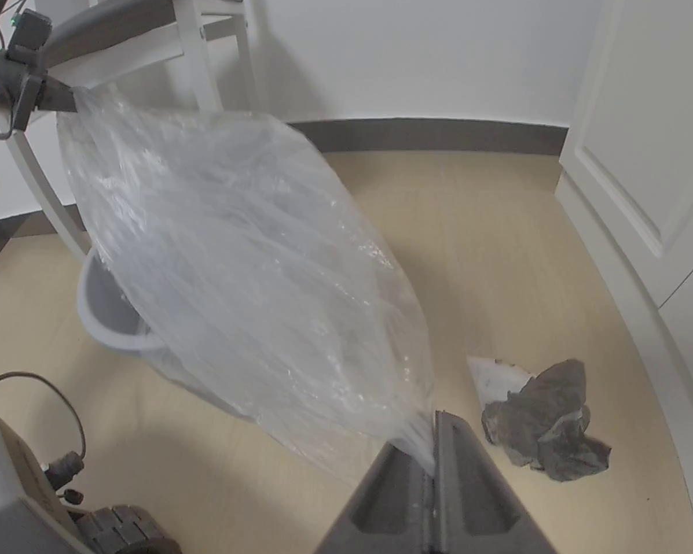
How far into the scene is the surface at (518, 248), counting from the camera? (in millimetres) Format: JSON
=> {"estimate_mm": 476}
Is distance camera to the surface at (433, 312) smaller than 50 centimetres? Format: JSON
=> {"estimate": true}
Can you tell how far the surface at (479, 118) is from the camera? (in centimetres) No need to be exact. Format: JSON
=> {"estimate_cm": 66}
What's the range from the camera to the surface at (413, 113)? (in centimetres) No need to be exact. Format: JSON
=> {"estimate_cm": 69}
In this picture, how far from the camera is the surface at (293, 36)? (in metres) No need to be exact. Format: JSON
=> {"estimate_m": 0.59}
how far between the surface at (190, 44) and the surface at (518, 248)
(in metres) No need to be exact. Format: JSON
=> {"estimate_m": 0.59}
